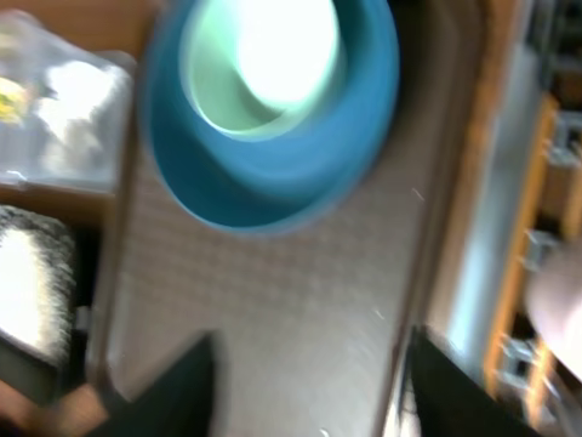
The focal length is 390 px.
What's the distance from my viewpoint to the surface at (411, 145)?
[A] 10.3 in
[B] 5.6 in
A
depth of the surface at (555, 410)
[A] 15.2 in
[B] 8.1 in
B
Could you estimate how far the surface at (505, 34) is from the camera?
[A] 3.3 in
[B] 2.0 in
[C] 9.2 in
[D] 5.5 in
C
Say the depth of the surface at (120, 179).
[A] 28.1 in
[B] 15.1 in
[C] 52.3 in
B
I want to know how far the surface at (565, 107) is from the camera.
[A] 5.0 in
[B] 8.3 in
B
